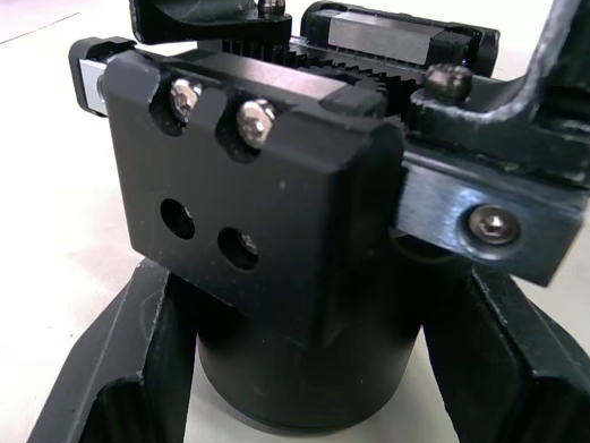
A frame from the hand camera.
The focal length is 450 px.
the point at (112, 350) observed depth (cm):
5.9
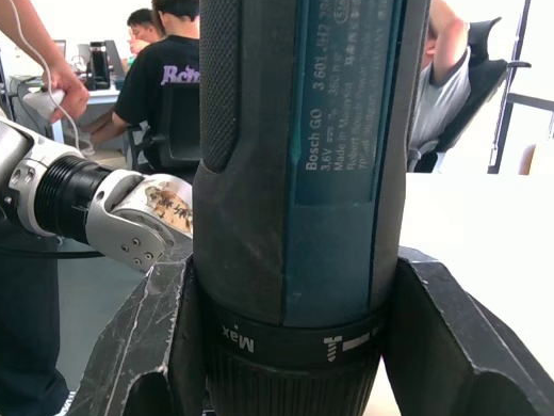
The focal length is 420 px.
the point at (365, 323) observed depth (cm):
7.4
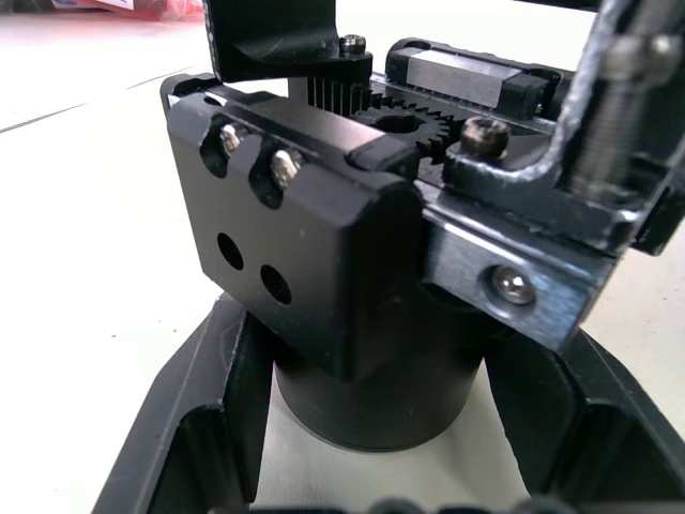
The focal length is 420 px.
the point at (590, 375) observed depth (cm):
6.1
